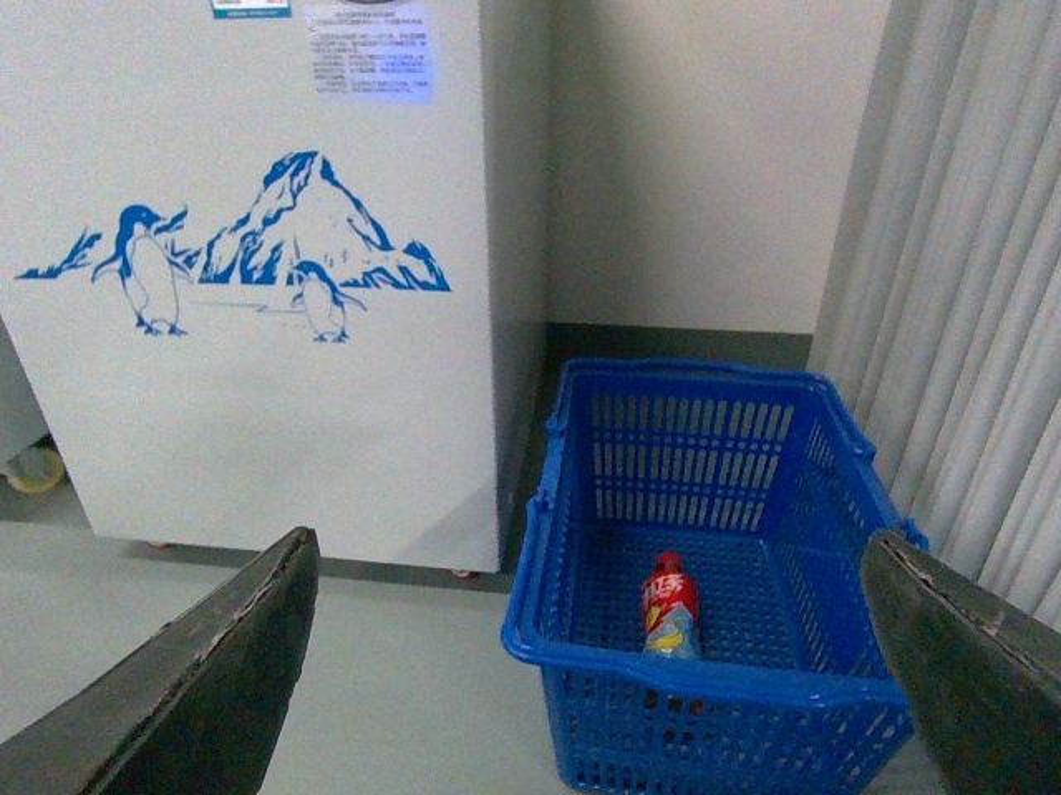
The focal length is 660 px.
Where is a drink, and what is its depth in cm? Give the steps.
Position in the image: (667, 608)
Edge pixels: (642, 605), (698, 605)
Size in the image = 698 - 642 = 56 px
Actual size: about 6.1 cm
Depth = focal length * actual size / size in the image = 660 * 6.1 / 56 = 71.9 cm
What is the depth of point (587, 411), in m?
0.81
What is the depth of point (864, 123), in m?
0.86
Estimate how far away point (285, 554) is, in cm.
9.0
